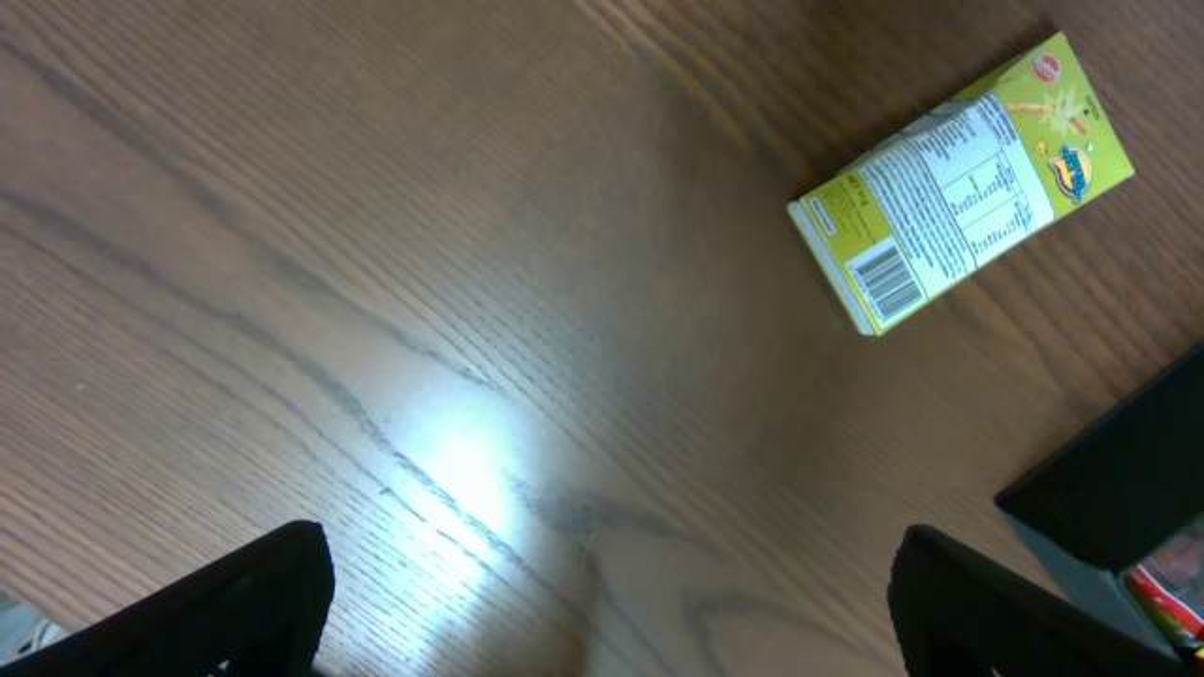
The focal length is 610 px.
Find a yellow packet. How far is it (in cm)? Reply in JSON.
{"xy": [1009, 157], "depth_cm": 28.6}
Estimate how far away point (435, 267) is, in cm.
32.3
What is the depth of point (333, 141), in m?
0.32
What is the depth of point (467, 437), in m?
0.34
